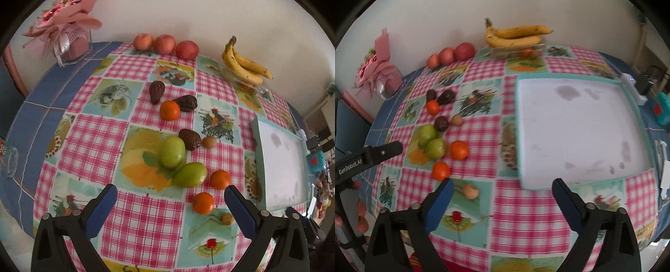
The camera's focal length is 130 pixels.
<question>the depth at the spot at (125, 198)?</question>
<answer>0.182 metres.</answer>
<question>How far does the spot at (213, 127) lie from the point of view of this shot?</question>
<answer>0.262 metres.</answer>
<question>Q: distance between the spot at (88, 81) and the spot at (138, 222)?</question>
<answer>0.348 metres.</answer>
